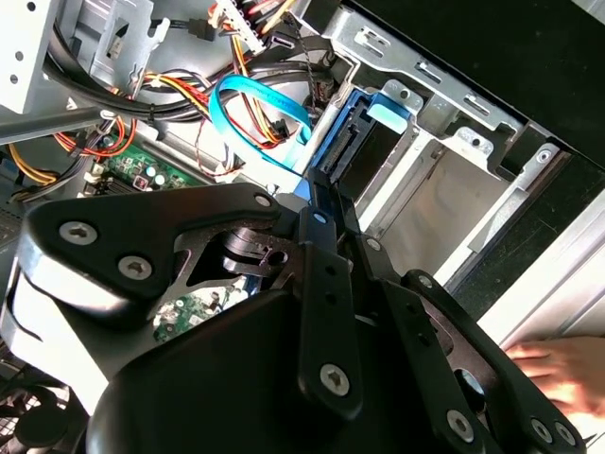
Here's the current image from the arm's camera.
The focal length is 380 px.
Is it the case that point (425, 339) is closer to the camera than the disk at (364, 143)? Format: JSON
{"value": true}

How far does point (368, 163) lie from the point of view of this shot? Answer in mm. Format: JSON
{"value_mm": 166}

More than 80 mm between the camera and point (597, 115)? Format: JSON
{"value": true}

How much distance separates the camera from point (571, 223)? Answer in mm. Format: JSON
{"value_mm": 146}

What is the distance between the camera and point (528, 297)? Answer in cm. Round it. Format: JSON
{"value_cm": 35}

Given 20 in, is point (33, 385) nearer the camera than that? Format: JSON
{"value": true}

